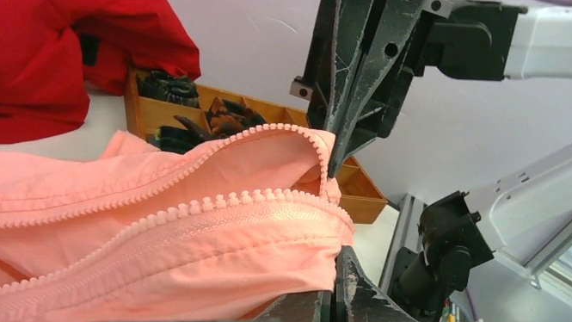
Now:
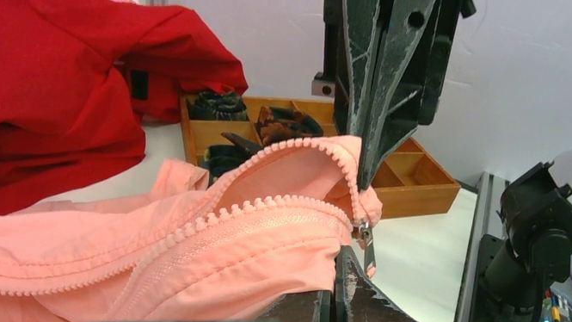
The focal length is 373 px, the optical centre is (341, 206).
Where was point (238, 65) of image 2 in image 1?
[196, 53]
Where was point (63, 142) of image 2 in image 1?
[0, 92]
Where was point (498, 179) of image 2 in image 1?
[418, 201]
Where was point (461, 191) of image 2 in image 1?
[386, 207]
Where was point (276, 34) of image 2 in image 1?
[234, 30]
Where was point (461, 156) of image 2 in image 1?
[389, 176]
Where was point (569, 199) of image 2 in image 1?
[477, 224]
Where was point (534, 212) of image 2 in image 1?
[446, 229]
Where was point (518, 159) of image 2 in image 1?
[436, 186]
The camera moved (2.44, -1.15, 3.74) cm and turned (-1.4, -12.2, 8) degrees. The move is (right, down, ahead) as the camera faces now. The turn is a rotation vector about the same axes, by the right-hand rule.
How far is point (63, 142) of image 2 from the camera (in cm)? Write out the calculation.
In image 1: (0, 92)
Lens distortion: small
Without the rotation = (0, 92) rotated by (1.4, 12.2, -8) degrees = (112, 137)
Shift in x = 112 - 63 = 49 px
Pixels from centre = 112 - 341 = -229 px
Depth = (focal length * move right - pixels from centre * move ahead) / shift = (373 * 2.44 - (-229) * 3.74) / 49 = (910.12 - (-856.46)) / 49 = 1766.58 / 49 = 36.1 cm
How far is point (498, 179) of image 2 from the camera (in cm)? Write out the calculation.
In image 1: (418, 201)
Lens distortion: small
Without the rotation = (418, 201) rotated by (1.4, 12.2, -8) degrees = (504, 174)
Shift in x = 504 - 498 = 6 px, too small to triangulate
Depth by eye: about 67.2 cm
